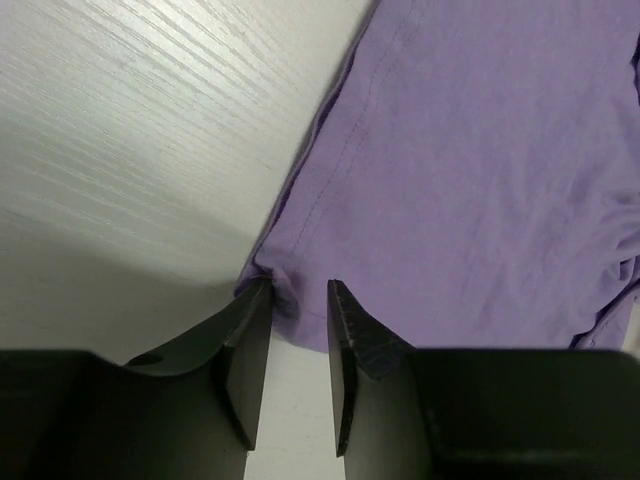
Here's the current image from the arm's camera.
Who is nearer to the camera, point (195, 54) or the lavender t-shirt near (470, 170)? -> Point (195, 54)
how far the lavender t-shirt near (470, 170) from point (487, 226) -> Roughly 4 cm
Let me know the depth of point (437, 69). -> Roughly 17 cm
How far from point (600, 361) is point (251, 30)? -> Roughly 12 cm
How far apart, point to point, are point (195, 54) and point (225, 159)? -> Roughly 3 cm
